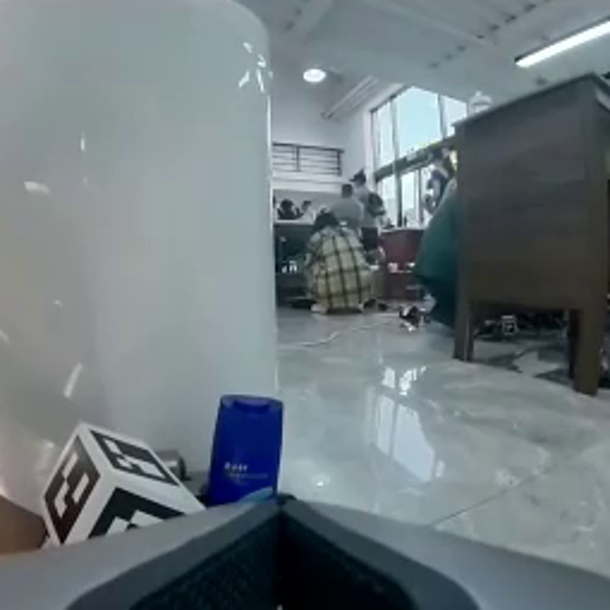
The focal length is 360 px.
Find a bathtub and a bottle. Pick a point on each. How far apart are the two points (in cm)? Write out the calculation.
Bathtub: at (61, 228), depth ~ 30.5 cm
Bottle: at (245, 448), depth ~ 27.3 cm
Gap in the image plane ~ 25.8 cm
Depth gap = 30.5 - 27.3 = 3.2 cm
Distance = sqrt(gap in the image plane**2 + depth gap**2) = sqrt(25.8**2 + 3.2**2) = 26.0 cm
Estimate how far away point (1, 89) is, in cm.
26.4
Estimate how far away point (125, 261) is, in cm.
32.8
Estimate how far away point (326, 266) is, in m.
2.460
